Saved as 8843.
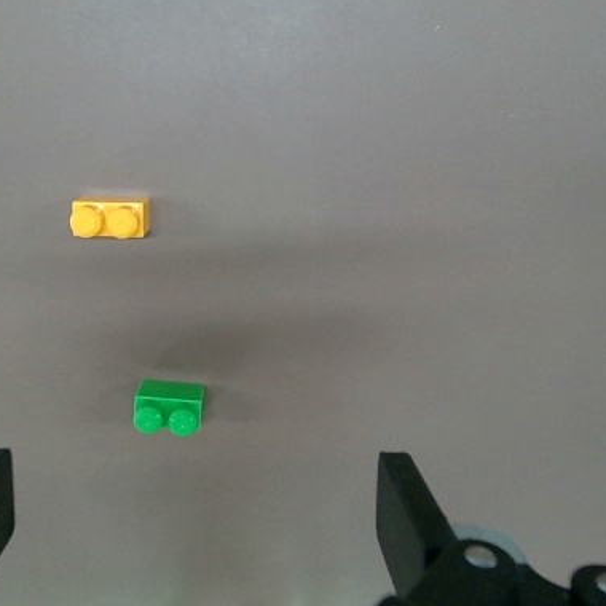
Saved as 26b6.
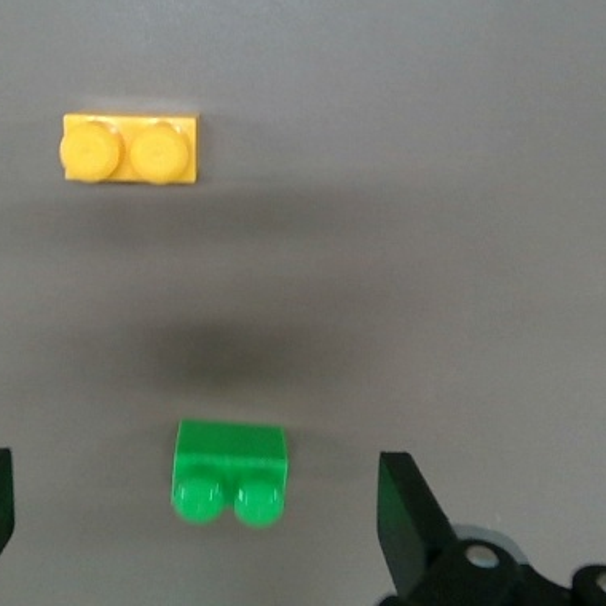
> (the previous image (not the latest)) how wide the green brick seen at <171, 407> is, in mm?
~45 mm
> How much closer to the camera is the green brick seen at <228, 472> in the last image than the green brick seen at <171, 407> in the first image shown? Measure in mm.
237 mm
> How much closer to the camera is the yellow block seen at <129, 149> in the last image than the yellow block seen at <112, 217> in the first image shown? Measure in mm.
245 mm
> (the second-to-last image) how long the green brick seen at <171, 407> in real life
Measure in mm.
~65 mm
